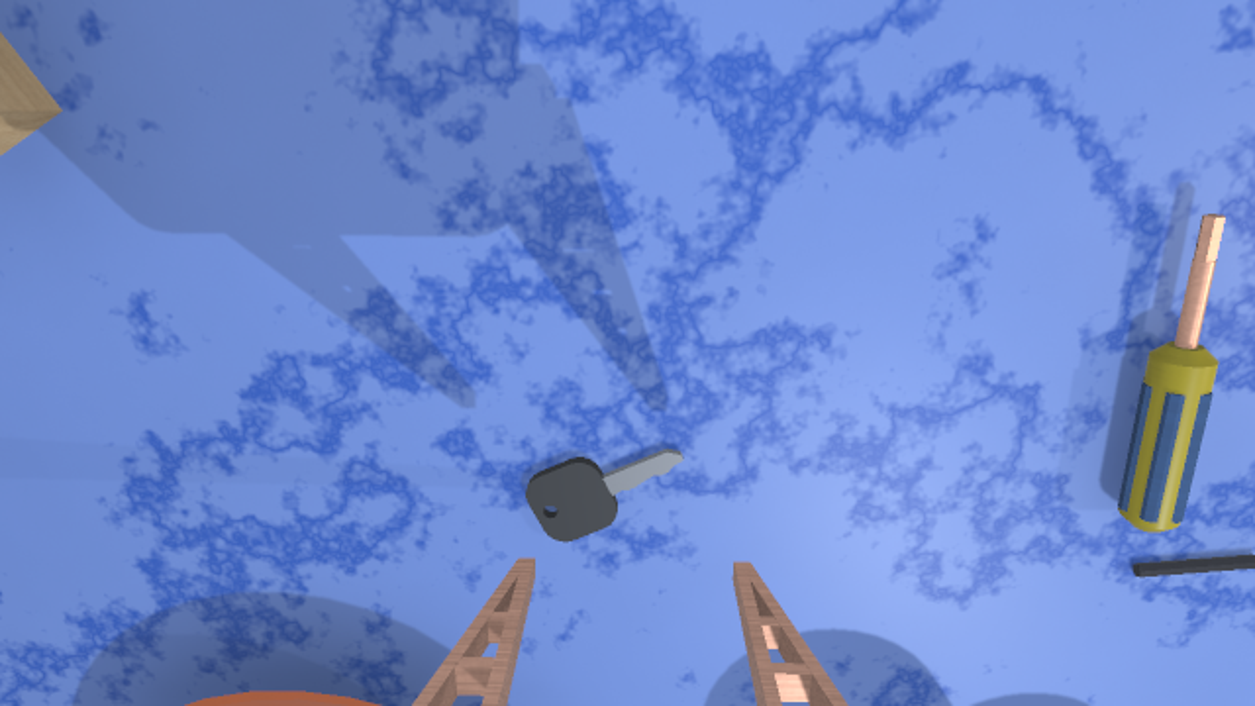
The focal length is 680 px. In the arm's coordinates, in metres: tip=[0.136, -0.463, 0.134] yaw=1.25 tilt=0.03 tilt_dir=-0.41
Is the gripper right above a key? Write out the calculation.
Key: at (589, 493)
Where the gripper would land: (635, 484)
Offset right in the picture ≈ -0.012 m
Offset up in the picture ≈ -0.001 m
Picture right, in the arm's axes = (cos(yaw), sin(yaw)) = (cos(1.25), sin(1.25)) = (0.315, 0.949)
Picture up, in the arm's axes = (-sin(yaw), cos(yaw)) = (-0.949, 0.315)
Move = offset right × picture right + offset up × picture up = -0.012 × (0.315, 0.949) + (-0.001) × (-0.949, 0.315) = (-0.003, -0.012) m
Goal = tip + move = (0.136, -0.463) + (-0.003, -0.012) = (0.133, -0.475) m
Distance to move = √((-0.003)² + (-0.012)²) = 0.012 m
Lined up (within 0.02 m)? 0.012 < 0.02, so yes
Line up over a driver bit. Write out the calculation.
Driver bit: at (1195, 565)
Where the gripper would land: (635, 484)
Offset right in the picture ≈ 0.153 m
Offset up in the picture ≈ -0.021 m
Picture right, in the arm's axes = (cos(yaw), sin(yaw)) = (cos(1.25), sin(1.25)) = (0.315, 0.949)
Picture up, in the arm's axes = (-sin(yaw), cos(yaw)) = (-0.949, 0.315)
Move = offset right × picture right + offset up × picture up = 0.153 × (0.315, 0.949) + (-0.021) × (-0.949, 0.315) = (0.068, 0.139) m
Goal = tip + move = (0.136, -0.463) + (0.068, 0.139) = (0.204, -0.324) m
Distance to move = √(0.068² + 0.139²) = 0.155 m
Lined up already (within 0.02 m)? 0.155 ≥ 0.02, so no
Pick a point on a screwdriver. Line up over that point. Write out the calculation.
Screwdriver: at (1173, 404)
Where the gripper would land: (635, 484)
Offset right in the picture ≈ 0.127 m
Offset up in the picture ≈ 0.031 m
Picture right, in the arm's axes = (cos(yaw), sin(yaw)) = (cos(1.25), sin(1.25)) = (0.315, 0.949)
Picture up, in the arm's axes = (-sin(yaw), cos(yaw)) = (-0.949, 0.315)
Move = offset right × picture right + offset up × picture up = 0.127 × (0.315, 0.949) + 0.031 × (-0.949, 0.315) = (0.011, 0.130) m
Goal = tip + move = (0.136, -0.463) + (0.011, 0.130) = (0.147, -0.333) m
Distance to move = √(0.011² + 0.130²) = 0.130 m
Lined up already (within 0.02 m)? 0.130 ≥ 0.02, so no
